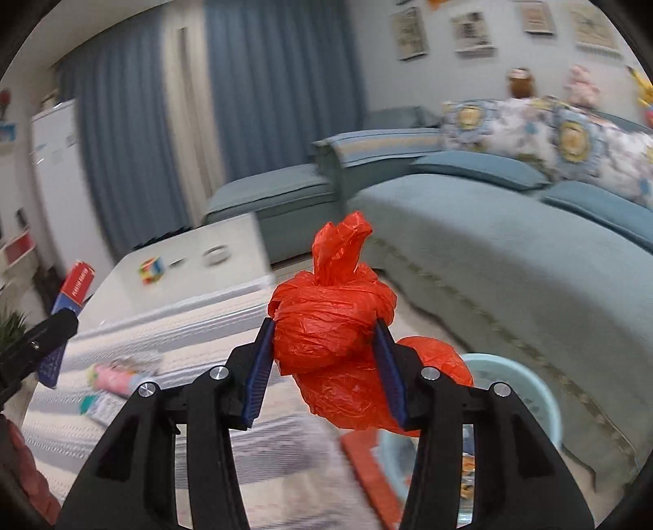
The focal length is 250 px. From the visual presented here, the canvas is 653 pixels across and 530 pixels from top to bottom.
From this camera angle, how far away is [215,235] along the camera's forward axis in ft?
3.027

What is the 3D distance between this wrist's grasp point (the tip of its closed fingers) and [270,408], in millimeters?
203

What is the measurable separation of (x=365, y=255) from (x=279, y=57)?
6.633 feet

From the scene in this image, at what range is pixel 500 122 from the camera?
79.2 cm

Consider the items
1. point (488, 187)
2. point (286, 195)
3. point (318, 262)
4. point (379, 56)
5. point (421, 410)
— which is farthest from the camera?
point (379, 56)

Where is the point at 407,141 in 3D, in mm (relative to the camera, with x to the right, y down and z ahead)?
(429, -649, 1159)

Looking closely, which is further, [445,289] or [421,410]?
[445,289]

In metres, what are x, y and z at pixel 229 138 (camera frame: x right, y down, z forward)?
(-0.857, -1.123, 1.913)

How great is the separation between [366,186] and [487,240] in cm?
74.4

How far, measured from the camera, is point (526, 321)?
444mm

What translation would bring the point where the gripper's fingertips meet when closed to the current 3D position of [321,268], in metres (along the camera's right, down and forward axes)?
(-0.004, -0.035, 0.006)

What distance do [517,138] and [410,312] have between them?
2.962 ft

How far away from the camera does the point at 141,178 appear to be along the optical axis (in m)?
1.702

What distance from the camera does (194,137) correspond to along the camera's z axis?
5.892ft

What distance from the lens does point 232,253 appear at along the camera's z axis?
0.711 meters

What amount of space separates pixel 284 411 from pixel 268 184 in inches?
53.99

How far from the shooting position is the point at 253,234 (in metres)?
0.837

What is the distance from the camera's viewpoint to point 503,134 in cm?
79.5

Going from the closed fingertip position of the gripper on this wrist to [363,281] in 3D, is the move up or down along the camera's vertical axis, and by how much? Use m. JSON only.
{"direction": "up", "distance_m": 0.027}

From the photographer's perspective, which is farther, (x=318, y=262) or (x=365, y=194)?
(x=365, y=194)

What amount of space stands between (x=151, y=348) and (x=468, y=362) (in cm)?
57.0

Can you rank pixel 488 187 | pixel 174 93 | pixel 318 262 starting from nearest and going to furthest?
1. pixel 318 262
2. pixel 488 187
3. pixel 174 93

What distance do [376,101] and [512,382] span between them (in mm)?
2491

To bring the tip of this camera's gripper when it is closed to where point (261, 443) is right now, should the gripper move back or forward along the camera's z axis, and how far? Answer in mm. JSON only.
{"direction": "forward", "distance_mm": 90}

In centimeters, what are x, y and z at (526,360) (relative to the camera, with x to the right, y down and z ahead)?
(51.2, 24.5, 45.4)

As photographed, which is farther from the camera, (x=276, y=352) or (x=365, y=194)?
(x=365, y=194)

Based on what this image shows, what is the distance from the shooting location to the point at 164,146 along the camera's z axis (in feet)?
5.515
